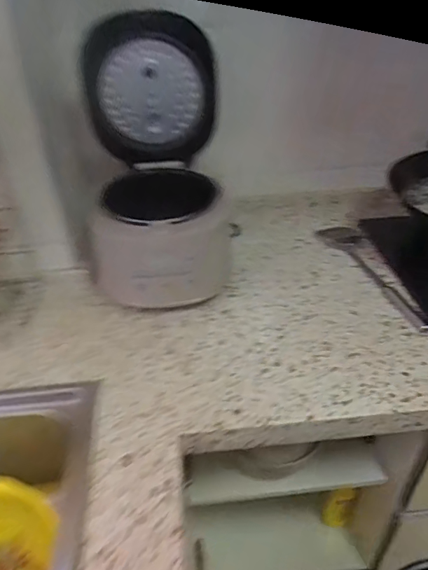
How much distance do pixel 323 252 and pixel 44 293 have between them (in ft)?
1.797

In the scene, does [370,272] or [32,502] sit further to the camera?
[370,272]

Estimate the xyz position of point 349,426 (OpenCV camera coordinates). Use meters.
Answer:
(0.184, 0.191, 0.587)

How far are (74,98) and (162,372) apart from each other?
505 mm

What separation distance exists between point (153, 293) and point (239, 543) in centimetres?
71.0

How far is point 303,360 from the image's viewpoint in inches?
26.15

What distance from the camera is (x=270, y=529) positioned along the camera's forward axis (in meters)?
1.045

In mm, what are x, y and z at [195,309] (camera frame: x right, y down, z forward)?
(-31, 42, 747)

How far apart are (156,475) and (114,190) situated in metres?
0.571

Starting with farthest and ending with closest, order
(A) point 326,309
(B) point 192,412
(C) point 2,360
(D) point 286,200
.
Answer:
(D) point 286,200 → (A) point 326,309 → (C) point 2,360 → (B) point 192,412

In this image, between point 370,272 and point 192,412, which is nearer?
point 192,412

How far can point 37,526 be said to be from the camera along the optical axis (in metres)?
0.630

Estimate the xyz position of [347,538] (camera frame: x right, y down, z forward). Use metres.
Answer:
(0.319, 0.605, 1.033)

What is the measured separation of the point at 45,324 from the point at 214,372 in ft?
1.010

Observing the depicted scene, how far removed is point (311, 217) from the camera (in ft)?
3.296

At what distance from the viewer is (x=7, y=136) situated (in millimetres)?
647

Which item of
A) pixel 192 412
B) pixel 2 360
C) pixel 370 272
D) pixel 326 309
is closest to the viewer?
pixel 192 412

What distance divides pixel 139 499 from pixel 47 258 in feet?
1.432

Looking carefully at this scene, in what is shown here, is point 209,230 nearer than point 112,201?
Yes

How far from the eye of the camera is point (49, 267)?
76.0 centimetres

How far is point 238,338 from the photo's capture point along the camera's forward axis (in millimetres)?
705

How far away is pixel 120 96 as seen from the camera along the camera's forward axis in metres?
0.760

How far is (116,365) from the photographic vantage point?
2.162 feet
